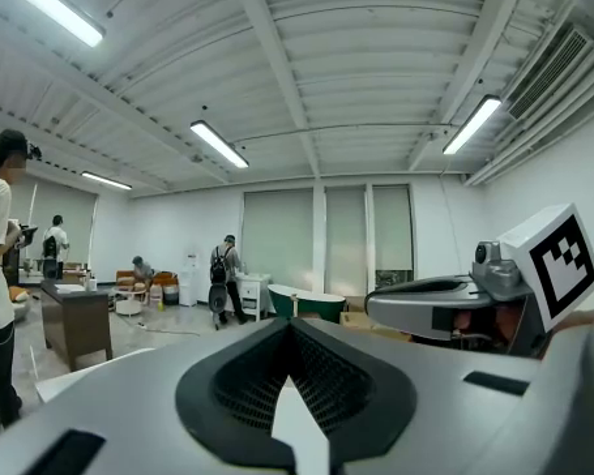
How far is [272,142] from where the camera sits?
291.9cm

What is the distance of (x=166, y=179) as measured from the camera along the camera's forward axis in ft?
14.177

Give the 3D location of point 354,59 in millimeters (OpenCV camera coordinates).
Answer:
(545, -1605, 1356)

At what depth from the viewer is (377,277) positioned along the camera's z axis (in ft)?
11.774

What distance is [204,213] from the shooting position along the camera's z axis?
437.5 centimetres

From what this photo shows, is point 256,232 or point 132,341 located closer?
point 132,341

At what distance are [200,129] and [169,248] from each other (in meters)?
3.650

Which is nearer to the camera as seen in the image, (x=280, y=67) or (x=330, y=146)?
(x=280, y=67)

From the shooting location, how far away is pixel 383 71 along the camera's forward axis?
1456 mm

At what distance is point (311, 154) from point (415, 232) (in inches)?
94.09

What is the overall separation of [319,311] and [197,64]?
3477 mm

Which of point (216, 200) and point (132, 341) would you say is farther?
point (216, 200)

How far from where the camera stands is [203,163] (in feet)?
10.596

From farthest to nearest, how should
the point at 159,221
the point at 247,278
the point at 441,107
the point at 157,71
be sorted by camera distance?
the point at 159,221
the point at 247,278
the point at 441,107
the point at 157,71

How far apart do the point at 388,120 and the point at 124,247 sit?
6.897 m

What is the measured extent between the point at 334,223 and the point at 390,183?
1.376 m

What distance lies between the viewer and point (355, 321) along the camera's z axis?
226.6cm

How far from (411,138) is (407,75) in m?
1.338

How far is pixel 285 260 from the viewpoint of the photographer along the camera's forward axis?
3.974 metres

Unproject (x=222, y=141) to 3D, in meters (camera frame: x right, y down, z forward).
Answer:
(-0.953, -1.225, 2.249)

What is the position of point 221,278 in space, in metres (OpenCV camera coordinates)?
(-1.226, 0.685, 3.076)

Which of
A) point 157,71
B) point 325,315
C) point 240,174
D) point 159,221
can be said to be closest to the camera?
point 157,71

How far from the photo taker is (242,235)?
165.69 inches
